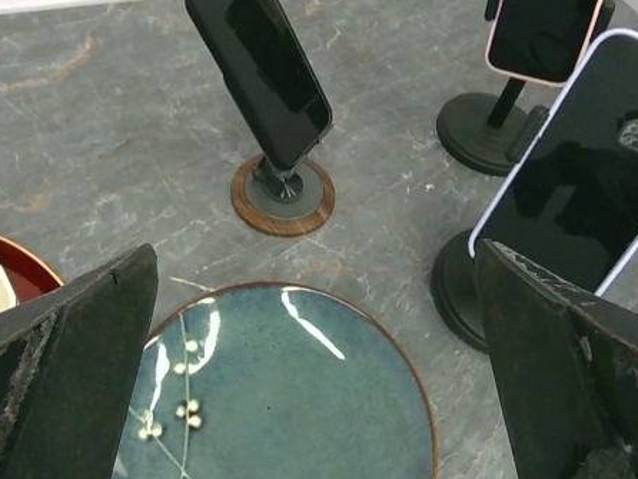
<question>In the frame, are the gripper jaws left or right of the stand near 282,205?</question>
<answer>right</answer>
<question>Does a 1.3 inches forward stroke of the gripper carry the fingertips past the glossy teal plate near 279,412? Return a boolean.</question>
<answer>false</answer>
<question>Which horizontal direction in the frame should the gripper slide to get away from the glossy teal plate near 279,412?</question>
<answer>right</answer>
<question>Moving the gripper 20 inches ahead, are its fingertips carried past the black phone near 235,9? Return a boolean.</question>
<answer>true</answer>
